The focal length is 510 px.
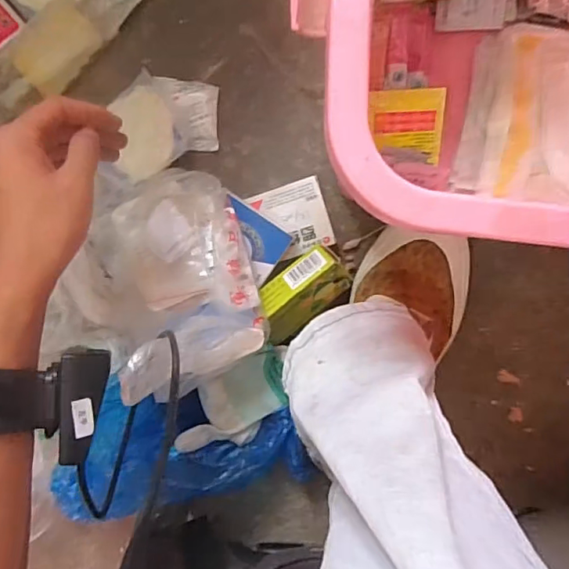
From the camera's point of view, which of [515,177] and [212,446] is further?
[212,446]

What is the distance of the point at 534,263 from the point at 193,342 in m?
0.35

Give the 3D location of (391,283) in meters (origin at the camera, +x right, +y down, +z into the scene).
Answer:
(0.095, 0.000, 0.492)

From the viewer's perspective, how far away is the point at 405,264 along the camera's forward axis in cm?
49.5

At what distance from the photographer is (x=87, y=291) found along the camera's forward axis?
0.44 m

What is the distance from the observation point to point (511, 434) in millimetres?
569

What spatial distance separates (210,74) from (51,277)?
30.8cm

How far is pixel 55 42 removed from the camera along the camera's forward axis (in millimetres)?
468

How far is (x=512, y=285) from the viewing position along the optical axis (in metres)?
0.55

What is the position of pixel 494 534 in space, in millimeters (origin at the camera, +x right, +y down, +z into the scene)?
(100, 122, 262)

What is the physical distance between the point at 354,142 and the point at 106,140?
0.19 meters

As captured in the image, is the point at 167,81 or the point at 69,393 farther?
the point at 167,81

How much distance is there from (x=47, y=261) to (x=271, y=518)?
1.346 ft

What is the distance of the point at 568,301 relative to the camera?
54.7 centimetres

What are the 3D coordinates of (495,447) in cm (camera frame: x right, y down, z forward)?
(21.7, 17.3, 57.0)

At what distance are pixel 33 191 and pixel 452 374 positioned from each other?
1.474ft

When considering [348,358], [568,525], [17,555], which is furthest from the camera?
[568,525]

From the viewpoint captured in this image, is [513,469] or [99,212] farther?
[513,469]

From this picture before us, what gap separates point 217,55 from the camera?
1.657 ft

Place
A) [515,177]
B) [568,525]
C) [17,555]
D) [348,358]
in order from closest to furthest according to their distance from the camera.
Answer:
[17,555] < [348,358] < [515,177] < [568,525]

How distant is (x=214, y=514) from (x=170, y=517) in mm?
53

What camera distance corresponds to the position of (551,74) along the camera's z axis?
1.474 ft

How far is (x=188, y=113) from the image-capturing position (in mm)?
501
